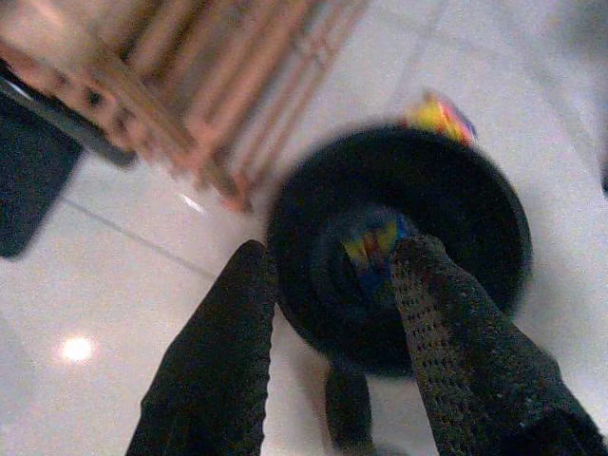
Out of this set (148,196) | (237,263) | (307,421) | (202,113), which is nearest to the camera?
(237,263)

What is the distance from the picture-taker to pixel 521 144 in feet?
2.116

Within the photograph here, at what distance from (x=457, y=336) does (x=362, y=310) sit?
53.4cm

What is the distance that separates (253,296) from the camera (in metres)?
0.078

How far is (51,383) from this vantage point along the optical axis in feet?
2.104

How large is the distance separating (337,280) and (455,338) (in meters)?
0.551

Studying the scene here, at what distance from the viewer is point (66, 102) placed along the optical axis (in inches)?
19.08

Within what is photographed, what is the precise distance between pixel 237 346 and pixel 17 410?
30.88 inches

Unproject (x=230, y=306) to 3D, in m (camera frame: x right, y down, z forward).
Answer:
(-0.014, 0.015, 0.073)

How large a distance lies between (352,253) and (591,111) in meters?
0.468

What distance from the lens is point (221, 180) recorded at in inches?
18.62

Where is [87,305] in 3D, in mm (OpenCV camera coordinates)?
(-372, 132, 661)

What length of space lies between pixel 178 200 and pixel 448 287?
65.4 cm

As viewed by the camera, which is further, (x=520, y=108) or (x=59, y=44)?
(x=520, y=108)

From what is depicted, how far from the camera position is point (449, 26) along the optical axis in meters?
0.694

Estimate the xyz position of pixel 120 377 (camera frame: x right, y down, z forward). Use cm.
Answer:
(-30.2, 24.4, 63.1)

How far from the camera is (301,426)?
58.6 cm

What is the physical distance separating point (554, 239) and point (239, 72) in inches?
21.52

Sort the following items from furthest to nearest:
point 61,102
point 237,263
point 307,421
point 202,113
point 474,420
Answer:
point 307,421 > point 61,102 > point 202,113 > point 237,263 > point 474,420

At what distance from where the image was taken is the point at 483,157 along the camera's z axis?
38.3cm

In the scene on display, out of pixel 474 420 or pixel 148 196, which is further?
pixel 148 196

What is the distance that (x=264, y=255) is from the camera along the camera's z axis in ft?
0.315

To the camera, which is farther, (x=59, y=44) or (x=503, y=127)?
(x=503, y=127)
